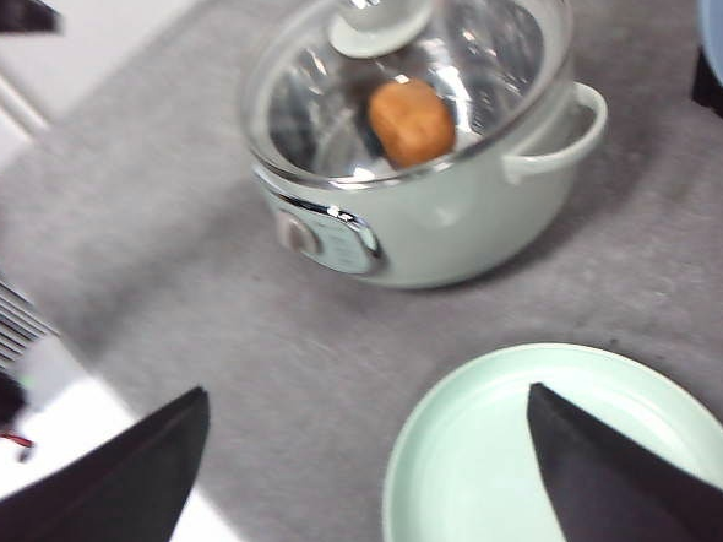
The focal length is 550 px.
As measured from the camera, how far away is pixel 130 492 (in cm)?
9.0

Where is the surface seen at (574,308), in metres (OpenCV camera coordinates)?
(0.151, 0.027, 0.393)

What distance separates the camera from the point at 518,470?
34.1 centimetres

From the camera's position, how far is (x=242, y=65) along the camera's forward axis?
0.72m

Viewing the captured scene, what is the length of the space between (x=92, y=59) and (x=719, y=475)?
58.79 inches

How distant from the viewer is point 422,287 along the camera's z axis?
0.42 metres

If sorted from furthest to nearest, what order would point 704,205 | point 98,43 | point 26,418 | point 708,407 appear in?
point 98,43, point 26,418, point 704,205, point 708,407

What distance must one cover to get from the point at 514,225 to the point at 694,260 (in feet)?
0.43

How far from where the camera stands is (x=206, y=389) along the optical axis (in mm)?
457

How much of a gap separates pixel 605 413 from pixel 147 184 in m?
0.53

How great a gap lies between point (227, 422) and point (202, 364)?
0.06m

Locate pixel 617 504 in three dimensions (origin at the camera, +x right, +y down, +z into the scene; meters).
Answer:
(0.041, 0.037, 0.088)

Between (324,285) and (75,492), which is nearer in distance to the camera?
(75,492)

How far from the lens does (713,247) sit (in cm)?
38.5

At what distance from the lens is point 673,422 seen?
322mm

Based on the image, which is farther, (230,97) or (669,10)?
(230,97)

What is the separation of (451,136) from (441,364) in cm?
17.1

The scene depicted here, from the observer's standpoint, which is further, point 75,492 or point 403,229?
point 403,229

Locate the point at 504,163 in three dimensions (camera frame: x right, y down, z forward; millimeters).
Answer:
(86, -65, 333)

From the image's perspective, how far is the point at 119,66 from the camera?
821 millimetres

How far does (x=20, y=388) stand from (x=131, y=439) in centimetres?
50.8

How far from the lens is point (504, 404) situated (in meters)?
0.36

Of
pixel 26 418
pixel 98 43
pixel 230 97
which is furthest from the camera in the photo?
pixel 98 43
